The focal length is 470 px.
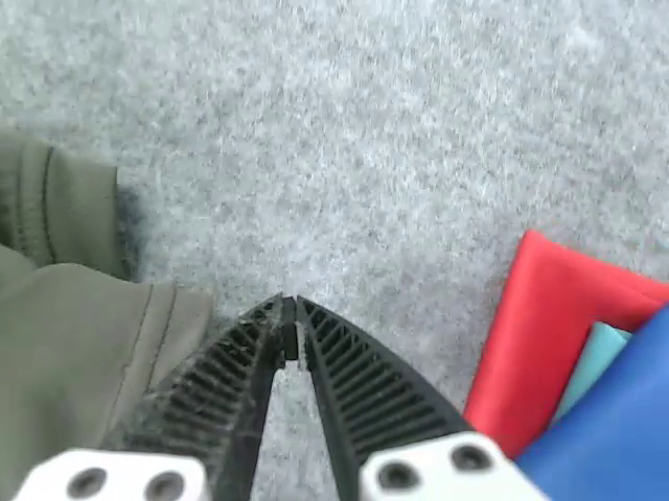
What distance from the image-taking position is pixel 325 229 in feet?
0.554

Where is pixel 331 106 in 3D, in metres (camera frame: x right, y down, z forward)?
(0.001, -0.049, 0.169)

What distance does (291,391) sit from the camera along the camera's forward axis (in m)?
0.168

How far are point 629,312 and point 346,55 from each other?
13.6 centimetres

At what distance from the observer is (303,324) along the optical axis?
12.3cm

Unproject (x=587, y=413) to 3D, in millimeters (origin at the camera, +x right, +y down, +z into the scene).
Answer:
(76, 50, 139)

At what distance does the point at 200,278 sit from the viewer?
6.41 inches

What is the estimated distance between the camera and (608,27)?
0.608ft

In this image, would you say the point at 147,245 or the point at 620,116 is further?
the point at 620,116

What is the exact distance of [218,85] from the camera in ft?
0.533

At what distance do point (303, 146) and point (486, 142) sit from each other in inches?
2.71

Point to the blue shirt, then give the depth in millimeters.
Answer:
(627, 418), 136 millimeters

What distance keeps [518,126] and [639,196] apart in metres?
0.057

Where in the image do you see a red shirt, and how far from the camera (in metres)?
[544, 324], 0.168 metres

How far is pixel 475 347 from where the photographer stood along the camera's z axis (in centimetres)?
17.7

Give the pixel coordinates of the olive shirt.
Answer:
[63, 344]

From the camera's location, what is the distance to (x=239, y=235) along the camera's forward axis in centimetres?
16.5

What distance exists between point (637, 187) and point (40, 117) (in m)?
0.219
